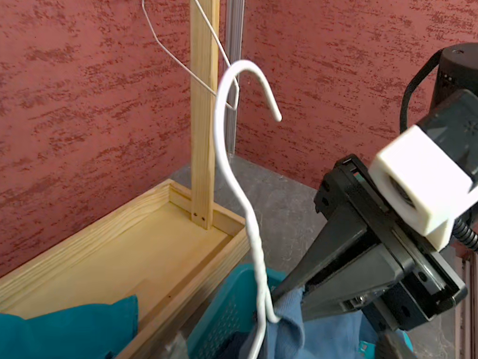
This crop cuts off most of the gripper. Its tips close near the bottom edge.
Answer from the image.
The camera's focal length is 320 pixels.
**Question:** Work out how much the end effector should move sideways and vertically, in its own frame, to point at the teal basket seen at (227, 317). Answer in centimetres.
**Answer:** 7.7 to the left, 28.7 down

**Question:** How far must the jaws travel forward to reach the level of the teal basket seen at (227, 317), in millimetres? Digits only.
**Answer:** 247

